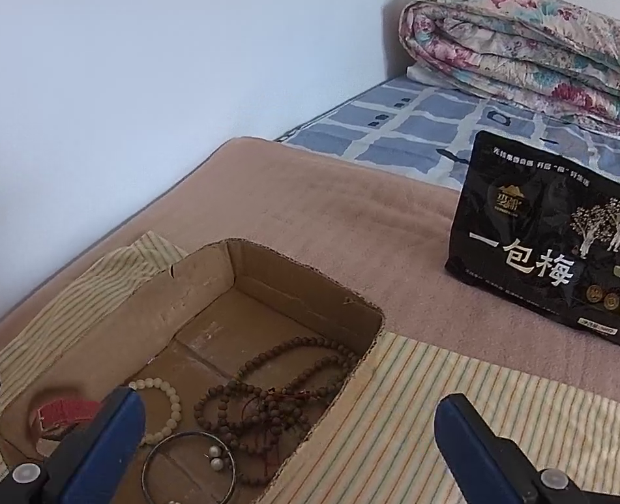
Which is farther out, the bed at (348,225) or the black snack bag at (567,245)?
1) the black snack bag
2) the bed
2)

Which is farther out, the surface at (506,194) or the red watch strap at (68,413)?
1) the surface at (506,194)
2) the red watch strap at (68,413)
1)

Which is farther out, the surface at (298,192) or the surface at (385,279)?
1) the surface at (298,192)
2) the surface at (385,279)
1)

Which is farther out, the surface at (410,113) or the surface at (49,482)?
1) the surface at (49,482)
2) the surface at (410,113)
2)

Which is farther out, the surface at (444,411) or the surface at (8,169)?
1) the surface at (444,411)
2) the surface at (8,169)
2)

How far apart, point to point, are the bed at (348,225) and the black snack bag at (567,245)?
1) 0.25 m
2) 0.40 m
1)

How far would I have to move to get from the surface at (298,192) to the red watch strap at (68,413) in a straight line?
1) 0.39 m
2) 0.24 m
1)

